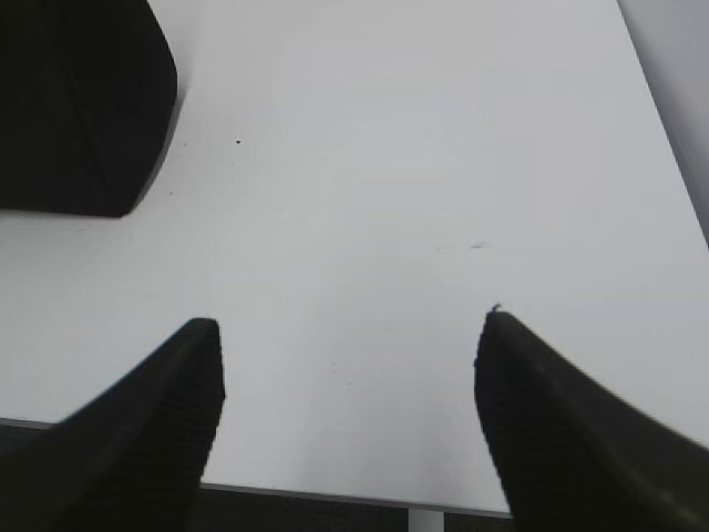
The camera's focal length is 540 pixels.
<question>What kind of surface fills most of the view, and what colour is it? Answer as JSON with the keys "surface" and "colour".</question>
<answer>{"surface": "tabletop", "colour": "white"}</answer>
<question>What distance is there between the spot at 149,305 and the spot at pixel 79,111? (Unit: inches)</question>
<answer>5.4 inches.</answer>
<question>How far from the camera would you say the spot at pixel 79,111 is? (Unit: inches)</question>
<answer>14.1 inches.</answer>
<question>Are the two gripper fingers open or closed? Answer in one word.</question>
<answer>Open</answer>
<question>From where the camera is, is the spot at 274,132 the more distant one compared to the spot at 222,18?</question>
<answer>No.</answer>
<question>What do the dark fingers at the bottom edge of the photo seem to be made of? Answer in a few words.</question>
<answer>black plastic or rubber</answer>
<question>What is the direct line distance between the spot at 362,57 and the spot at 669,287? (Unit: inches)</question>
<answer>13.8 inches.</answer>
